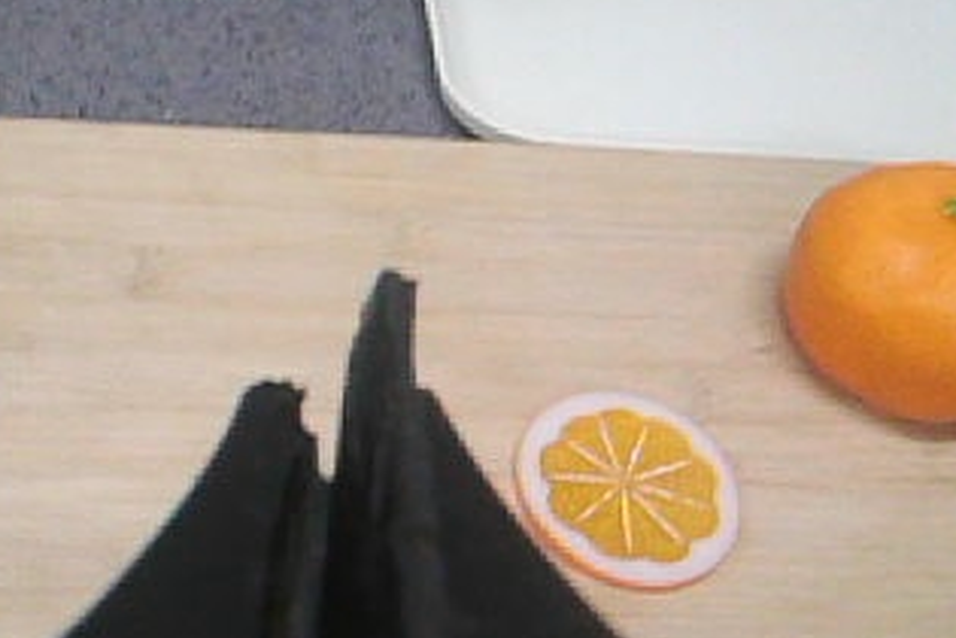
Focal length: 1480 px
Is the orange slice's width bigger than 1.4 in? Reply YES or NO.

YES

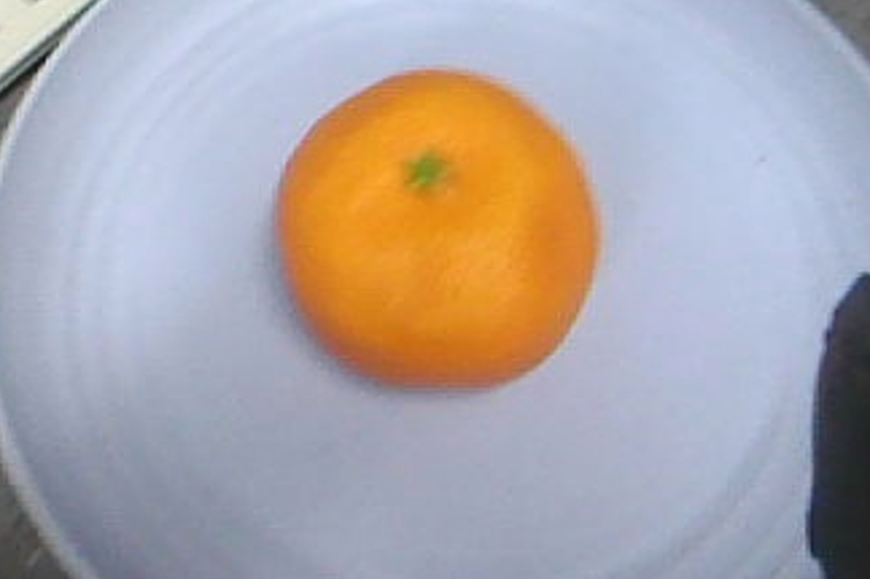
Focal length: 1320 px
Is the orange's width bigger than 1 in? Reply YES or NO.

YES

